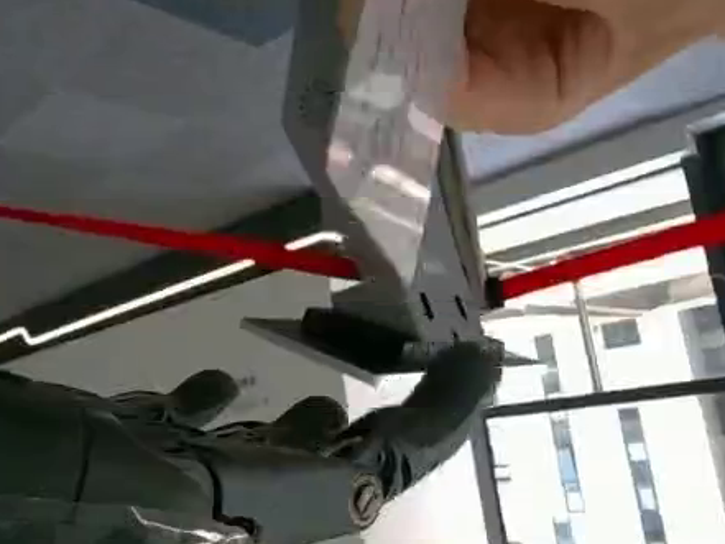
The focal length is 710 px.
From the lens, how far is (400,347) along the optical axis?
1.13 metres

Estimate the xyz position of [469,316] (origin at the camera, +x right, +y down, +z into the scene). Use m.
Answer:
(0.194, 0.081, 1.335)

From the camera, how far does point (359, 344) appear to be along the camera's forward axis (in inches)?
45.14

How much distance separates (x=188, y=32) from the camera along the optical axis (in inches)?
75.60

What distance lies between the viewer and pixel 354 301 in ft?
4.08

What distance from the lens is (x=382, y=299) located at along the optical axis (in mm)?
1200

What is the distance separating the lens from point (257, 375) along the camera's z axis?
333.3 cm

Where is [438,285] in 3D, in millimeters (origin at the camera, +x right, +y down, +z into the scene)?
(131, 23, 1284)

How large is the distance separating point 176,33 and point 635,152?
2.31m

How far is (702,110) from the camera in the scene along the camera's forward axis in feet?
10.63

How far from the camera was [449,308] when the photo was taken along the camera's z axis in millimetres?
1281

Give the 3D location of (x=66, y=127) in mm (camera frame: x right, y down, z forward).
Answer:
(-1003, -490, 2323)

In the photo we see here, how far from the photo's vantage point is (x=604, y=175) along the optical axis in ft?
11.35
